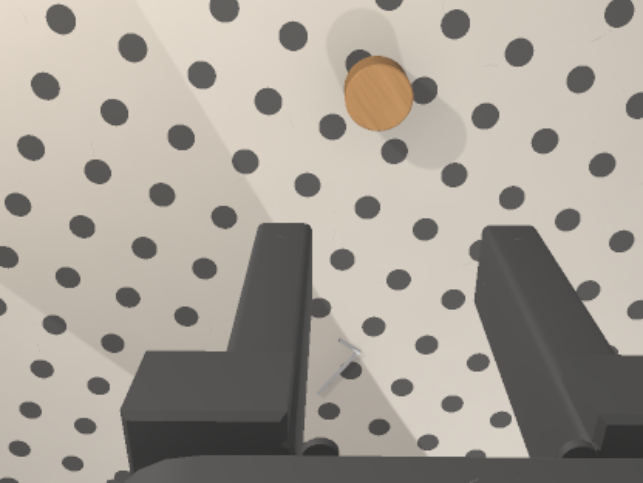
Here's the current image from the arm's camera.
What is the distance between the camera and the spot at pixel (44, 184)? 44.2 centimeters
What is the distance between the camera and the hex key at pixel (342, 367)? 51.0 centimeters
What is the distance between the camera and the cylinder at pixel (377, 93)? 38.1 centimeters
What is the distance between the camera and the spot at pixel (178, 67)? 40.2 centimeters
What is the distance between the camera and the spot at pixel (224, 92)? 40.9 centimeters
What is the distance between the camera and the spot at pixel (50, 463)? 56.6 centimeters
